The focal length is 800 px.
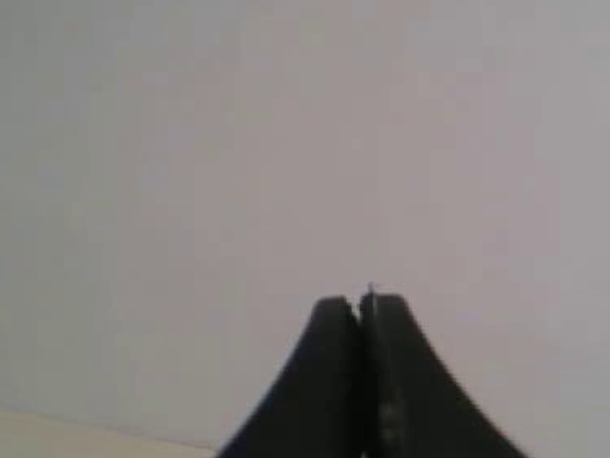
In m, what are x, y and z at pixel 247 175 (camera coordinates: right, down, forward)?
(-0.046, -0.042, 0.642)

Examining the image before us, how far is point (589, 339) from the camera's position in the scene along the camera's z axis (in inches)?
28.00

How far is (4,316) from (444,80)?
394mm

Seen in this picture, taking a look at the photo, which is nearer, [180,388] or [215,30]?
[215,30]

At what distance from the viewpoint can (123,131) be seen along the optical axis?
625mm

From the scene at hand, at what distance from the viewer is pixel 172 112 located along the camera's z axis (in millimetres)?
623

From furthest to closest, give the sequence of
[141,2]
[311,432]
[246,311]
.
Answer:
1. [246,311]
2. [141,2]
3. [311,432]

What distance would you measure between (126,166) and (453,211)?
0.266 meters

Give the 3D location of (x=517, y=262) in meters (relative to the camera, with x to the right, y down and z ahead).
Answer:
(0.181, 0.029, 0.684)

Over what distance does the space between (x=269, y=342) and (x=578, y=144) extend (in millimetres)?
305

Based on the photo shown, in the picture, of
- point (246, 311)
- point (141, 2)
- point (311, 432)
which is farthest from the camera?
point (246, 311)

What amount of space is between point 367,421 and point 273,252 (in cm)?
56.4

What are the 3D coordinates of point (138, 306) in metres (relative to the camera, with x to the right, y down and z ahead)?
(-0.134, 0.061, 0.669)

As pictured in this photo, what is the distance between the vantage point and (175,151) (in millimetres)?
632

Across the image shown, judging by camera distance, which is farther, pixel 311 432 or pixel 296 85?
pixel 296 85

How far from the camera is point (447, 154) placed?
0.650 metres

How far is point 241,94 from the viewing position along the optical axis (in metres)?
0.620

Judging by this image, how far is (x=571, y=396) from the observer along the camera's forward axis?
72.9 cm

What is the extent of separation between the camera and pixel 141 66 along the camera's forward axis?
2.007 ft

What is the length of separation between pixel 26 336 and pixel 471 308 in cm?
36.3

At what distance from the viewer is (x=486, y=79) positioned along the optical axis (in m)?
0.632

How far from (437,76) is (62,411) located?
40.8 cm
